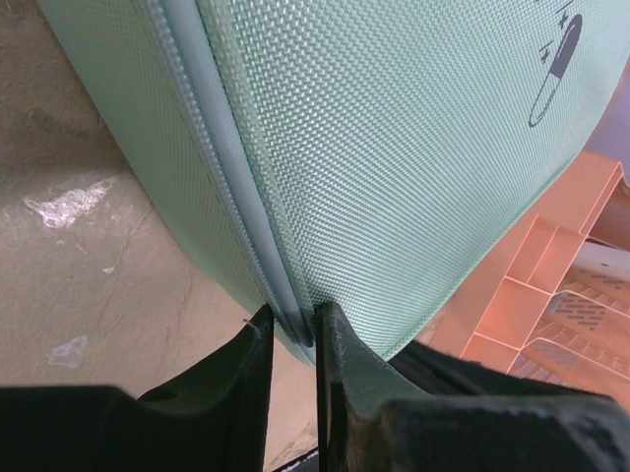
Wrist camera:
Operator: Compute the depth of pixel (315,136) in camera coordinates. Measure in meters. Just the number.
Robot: 0.106
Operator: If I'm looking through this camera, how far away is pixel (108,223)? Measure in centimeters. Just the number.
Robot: 17.1
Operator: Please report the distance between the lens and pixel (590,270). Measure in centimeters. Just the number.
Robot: 65.3
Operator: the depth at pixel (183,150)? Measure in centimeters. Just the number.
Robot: 12.2
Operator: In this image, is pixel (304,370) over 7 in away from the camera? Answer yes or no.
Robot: yes
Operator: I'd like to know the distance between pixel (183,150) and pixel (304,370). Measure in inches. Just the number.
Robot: 10.3
